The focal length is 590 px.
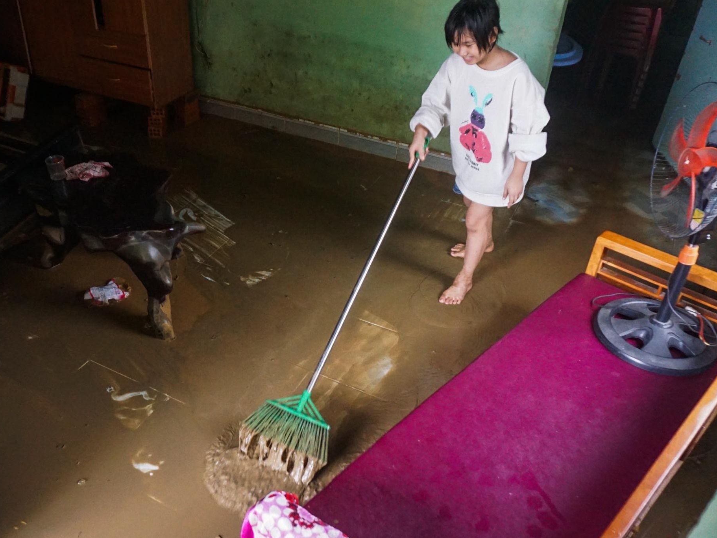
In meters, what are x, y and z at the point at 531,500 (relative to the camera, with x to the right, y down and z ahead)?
(0.45, 0.60, 1.53)

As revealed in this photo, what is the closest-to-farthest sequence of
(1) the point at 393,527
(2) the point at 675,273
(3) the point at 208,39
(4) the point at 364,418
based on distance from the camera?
(1) the point at 393,527 < (2) the point at 675,273 < (4) the point at 364,418 < (3) the point at 208,39

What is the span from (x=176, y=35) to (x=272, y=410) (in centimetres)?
286

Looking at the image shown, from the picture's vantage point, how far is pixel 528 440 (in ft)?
5.52

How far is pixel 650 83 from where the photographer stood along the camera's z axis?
5.26m

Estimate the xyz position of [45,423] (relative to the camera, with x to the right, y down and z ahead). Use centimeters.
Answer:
(-109, 54, 206)

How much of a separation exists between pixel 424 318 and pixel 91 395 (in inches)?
53.7

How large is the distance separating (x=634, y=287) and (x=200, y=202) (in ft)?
7.39

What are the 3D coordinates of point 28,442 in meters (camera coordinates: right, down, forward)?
(-1.11, 0.58, 2.00)

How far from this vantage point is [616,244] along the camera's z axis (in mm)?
2112

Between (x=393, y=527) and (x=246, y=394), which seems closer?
(x=393, y=527)

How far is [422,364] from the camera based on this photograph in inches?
93.9

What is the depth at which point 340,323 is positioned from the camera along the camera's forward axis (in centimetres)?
208

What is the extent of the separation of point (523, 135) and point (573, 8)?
462 cm

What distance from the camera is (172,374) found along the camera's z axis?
7.45ft

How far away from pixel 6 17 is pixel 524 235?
369cm

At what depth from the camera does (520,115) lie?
217 centimetres

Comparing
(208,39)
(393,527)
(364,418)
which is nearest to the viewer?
(393,527)

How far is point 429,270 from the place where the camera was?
115 inches

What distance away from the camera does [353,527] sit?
1.46m

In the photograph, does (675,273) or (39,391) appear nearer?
(675,273)

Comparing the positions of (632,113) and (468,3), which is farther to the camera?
(632,113)

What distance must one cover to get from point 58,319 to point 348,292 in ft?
4.07
